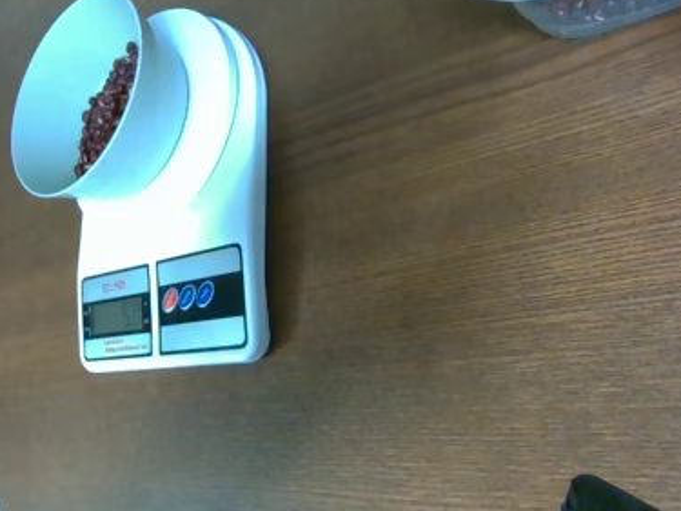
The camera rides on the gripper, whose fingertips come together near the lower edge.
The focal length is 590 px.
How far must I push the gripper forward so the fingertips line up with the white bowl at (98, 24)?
~0.311 m

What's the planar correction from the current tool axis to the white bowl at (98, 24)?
left by 0.112 m, then up by 0.067 m

